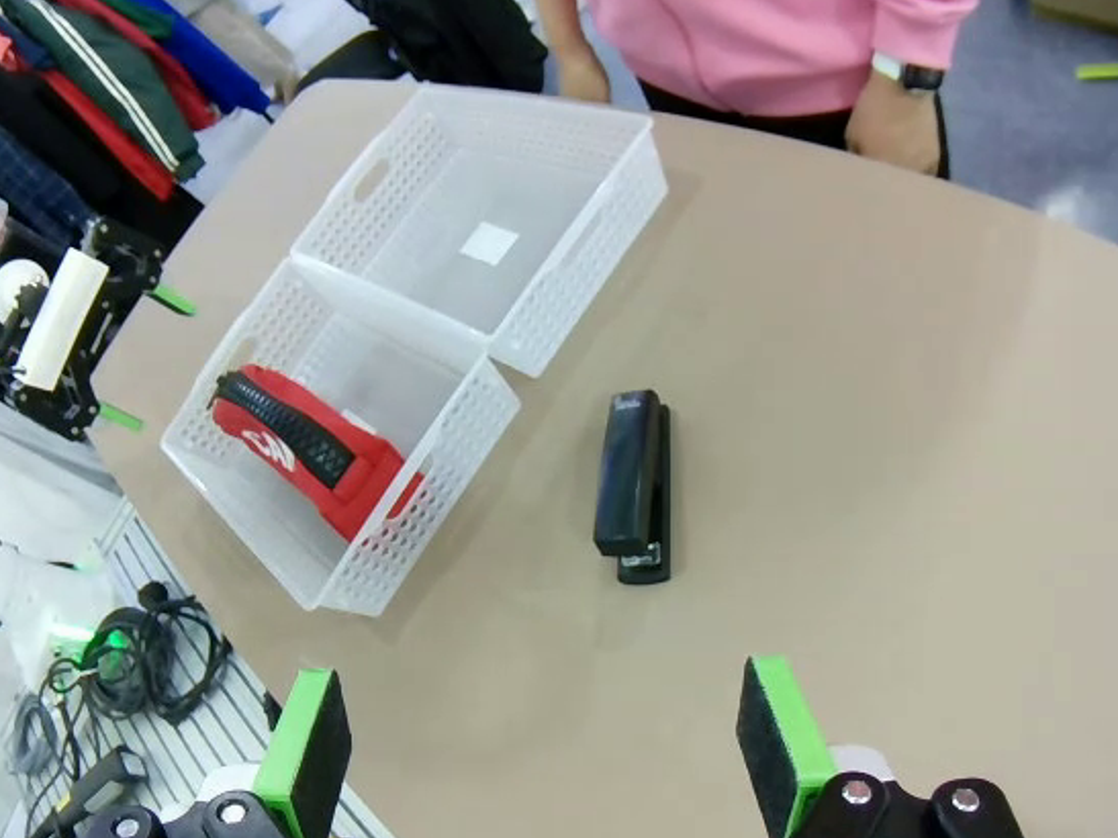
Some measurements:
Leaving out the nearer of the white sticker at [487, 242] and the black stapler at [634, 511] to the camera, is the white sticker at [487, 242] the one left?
yes
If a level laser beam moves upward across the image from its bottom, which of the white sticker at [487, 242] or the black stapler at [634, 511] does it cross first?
the black stapler
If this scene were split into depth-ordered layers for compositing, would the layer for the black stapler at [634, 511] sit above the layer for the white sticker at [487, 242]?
yes
